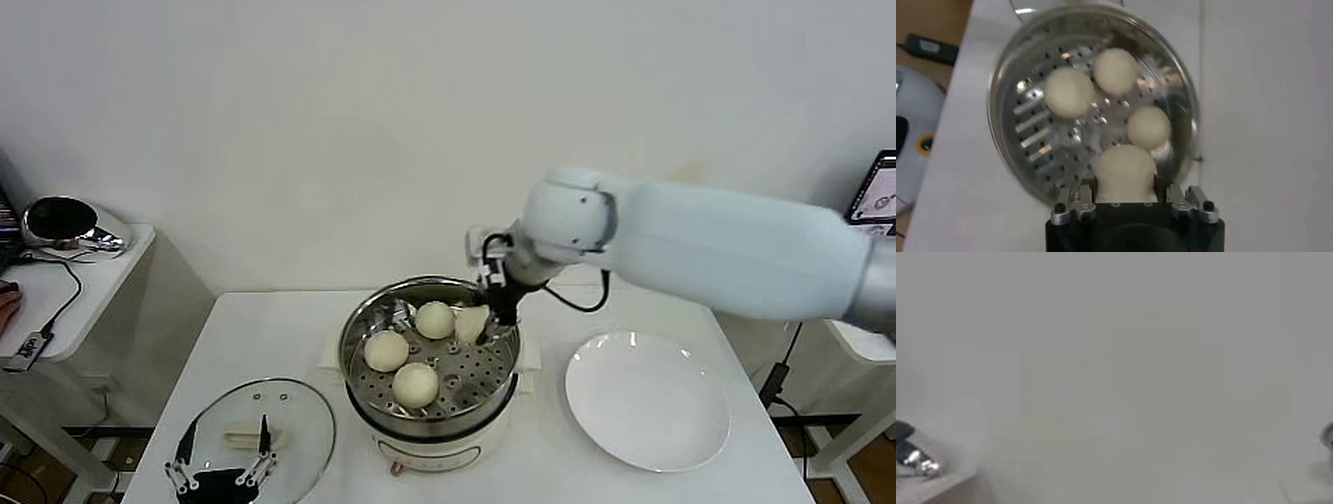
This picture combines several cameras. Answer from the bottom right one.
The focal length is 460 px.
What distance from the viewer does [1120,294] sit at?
2.344ft

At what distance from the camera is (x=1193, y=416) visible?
2.275 feet

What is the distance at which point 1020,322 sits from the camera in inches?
29.38

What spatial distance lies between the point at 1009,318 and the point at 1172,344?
26.2 cm

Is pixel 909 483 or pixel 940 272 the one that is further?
pixel 940 272

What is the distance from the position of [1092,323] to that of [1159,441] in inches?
8.20

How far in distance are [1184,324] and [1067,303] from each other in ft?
0.606

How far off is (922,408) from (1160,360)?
1.351 feet

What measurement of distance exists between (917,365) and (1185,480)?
48.4 cm

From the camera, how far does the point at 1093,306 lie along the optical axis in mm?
723

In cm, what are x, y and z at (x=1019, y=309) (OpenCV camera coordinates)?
(-15.1, -10.7, 74.6)

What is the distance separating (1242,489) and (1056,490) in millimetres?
291

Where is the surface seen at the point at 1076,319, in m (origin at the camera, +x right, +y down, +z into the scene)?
(-0.059, -0.087, 0.728)

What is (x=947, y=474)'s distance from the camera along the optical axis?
698mm

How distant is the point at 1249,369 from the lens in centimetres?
67.8

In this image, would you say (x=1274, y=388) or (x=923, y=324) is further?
(x=923, y=324)

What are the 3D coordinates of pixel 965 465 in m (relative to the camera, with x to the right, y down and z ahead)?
(-0.250, 0.146, 0.762)

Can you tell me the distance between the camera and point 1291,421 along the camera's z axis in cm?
66.6

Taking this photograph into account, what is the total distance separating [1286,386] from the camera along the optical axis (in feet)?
2.190

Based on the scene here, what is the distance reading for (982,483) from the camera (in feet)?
2.500
